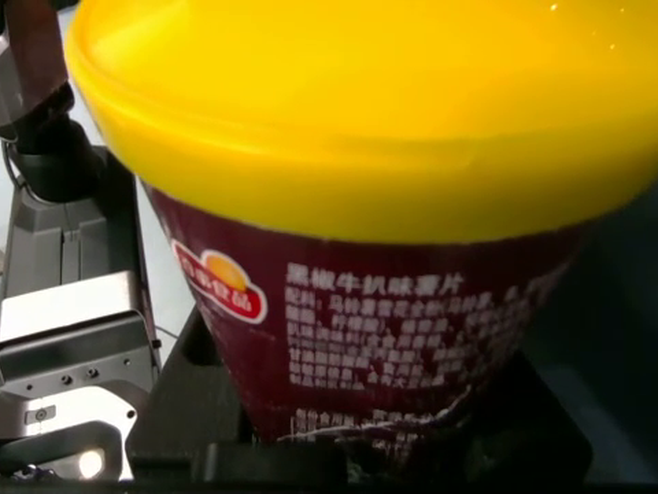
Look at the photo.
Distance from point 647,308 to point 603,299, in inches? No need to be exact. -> 1
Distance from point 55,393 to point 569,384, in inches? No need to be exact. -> 17
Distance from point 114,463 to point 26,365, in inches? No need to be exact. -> 5
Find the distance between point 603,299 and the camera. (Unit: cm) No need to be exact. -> 30
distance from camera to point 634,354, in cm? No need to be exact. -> 28
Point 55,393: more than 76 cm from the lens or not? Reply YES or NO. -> NO.
